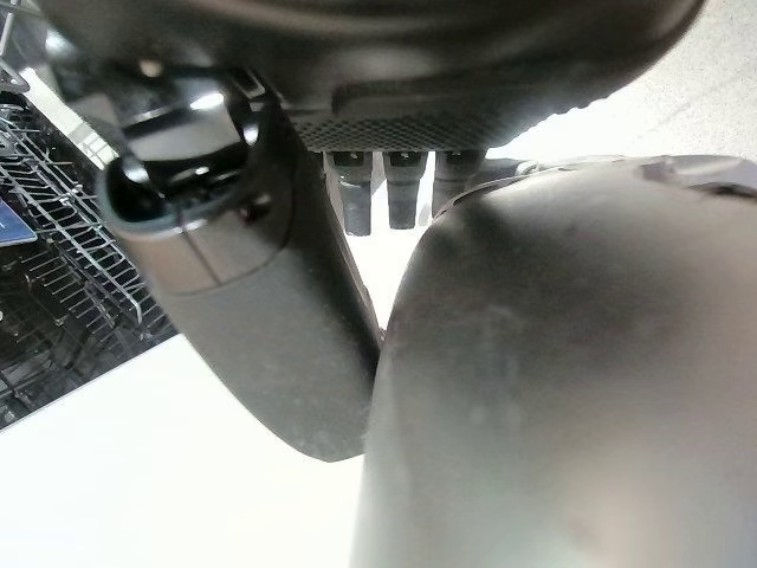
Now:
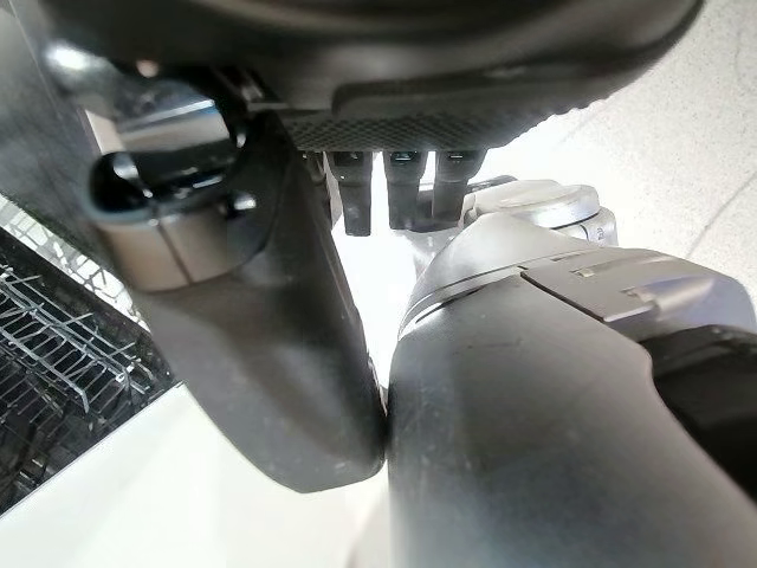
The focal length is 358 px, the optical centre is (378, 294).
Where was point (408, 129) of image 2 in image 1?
on the gripper
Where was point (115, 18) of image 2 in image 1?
on the gripper
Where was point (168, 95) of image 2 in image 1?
moved
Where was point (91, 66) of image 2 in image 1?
moved
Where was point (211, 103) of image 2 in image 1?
moved
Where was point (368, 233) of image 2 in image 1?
on the gripper
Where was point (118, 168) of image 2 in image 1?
on the gripper
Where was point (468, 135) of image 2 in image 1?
on the gripper
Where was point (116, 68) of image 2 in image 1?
on the gripper
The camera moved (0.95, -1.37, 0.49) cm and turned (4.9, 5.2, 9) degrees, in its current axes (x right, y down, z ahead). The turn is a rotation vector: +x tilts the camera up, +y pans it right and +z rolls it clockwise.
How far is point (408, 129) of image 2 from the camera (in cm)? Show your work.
In image 1: it moves with the camera, so can't triangulate
Estimated depth ≈ 7.1 cm
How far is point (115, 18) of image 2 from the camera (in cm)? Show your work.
In image 1: it moves with the camera, so can't triangulate
Estimated depth ≈ 4.0 cm
